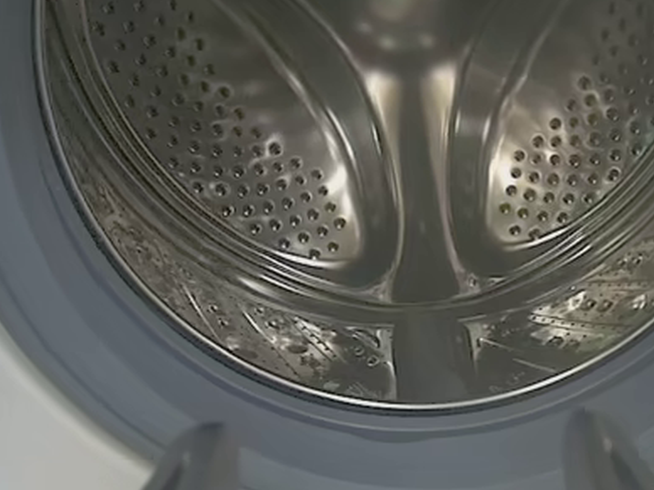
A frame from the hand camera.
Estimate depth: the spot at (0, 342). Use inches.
12.4 inches

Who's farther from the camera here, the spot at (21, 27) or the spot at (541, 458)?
the spot at (541, 458)

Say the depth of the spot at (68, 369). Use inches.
12.4 inches

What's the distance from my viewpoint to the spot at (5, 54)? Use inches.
11.0 inches

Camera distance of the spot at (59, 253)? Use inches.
12.5 inches

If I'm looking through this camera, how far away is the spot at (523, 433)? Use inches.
14.3 inches

